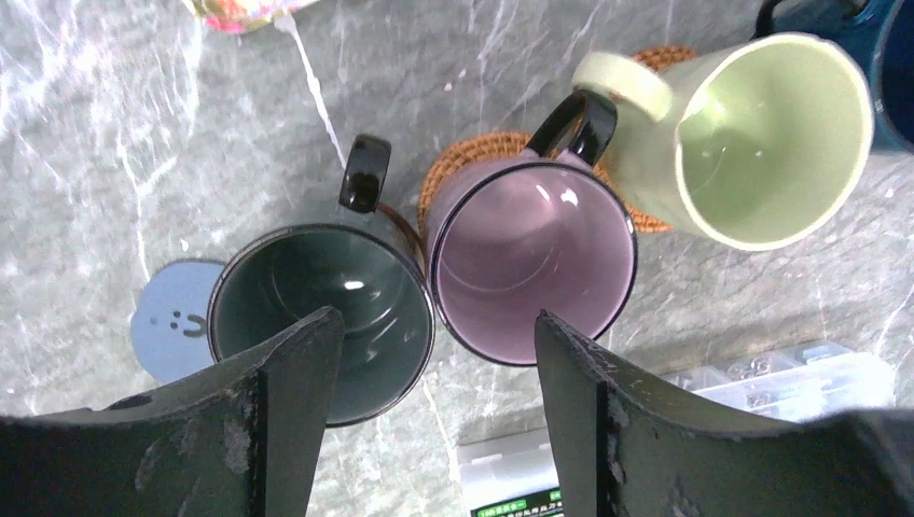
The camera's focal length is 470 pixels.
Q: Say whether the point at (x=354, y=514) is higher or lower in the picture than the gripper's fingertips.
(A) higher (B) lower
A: B
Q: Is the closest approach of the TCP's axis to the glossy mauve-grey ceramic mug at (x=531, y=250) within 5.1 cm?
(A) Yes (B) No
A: B
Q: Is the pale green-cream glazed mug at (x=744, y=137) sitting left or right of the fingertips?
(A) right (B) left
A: A
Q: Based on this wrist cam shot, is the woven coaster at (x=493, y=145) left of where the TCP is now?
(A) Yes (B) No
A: B
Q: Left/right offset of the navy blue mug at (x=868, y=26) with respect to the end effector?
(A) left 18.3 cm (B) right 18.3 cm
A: B
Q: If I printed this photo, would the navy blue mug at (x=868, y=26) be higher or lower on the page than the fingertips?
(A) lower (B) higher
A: B
